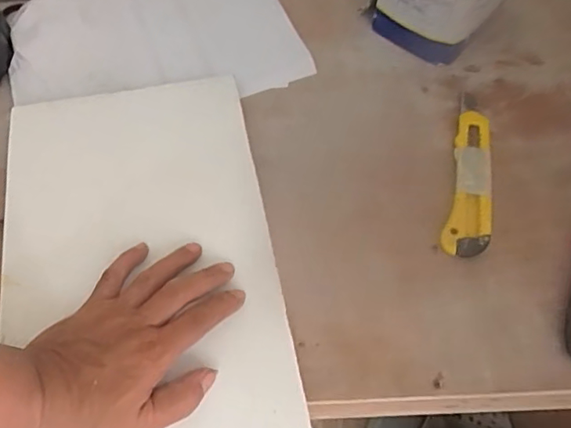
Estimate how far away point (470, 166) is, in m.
0.461
